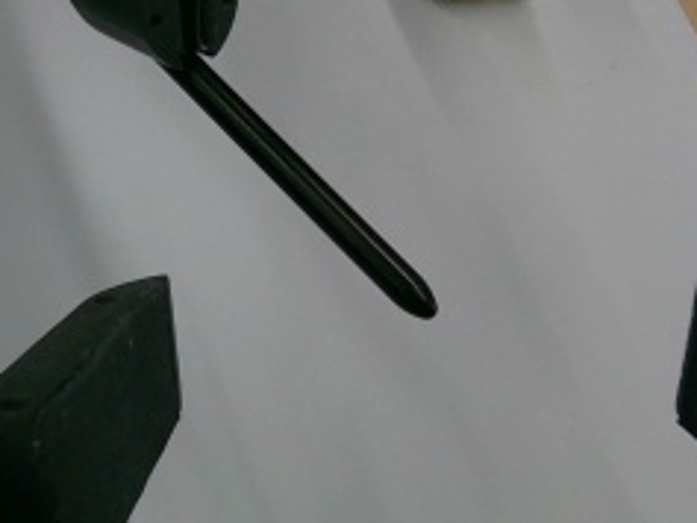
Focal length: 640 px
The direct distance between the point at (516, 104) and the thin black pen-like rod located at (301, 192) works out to 0.21 metres.
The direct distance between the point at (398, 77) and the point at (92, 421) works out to 0.24 metres.
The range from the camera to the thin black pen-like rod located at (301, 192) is 0.13 metres.
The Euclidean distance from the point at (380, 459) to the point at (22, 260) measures 0.13 metres.
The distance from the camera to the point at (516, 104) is 0.31 metres.
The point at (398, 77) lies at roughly 0.28 metres from the camera.
